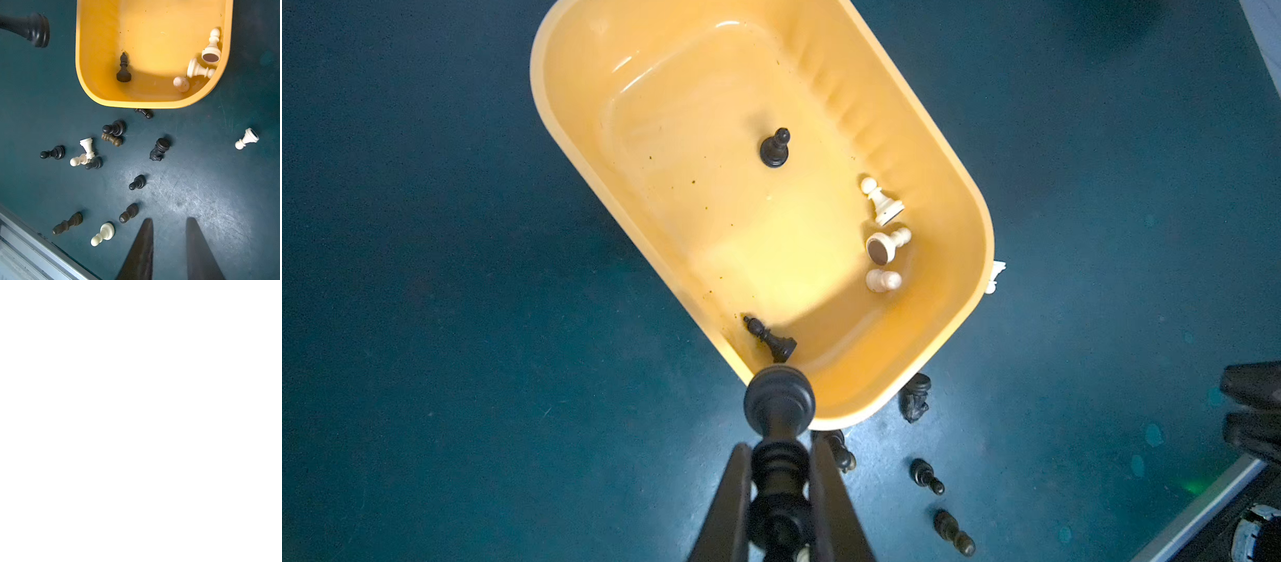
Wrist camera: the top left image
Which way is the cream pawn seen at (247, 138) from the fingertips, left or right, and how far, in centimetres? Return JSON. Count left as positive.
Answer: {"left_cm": -9.0}
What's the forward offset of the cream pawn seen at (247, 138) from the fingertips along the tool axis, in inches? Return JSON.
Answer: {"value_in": 4.3}
